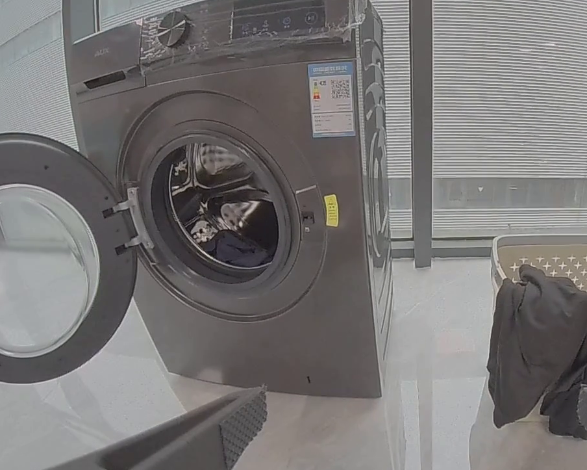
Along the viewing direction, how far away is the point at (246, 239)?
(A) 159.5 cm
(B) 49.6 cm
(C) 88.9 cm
(C) 88.9 cm
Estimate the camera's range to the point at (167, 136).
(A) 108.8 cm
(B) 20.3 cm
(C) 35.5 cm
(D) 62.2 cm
(D) 62.2 cm
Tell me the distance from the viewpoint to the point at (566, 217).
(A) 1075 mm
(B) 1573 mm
(A) 1075 mm
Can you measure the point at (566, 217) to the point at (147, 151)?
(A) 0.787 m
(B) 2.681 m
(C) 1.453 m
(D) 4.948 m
(C) 1.453 m
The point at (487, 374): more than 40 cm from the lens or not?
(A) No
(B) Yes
(B) Yes
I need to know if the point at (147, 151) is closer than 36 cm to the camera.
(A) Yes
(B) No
(B) No
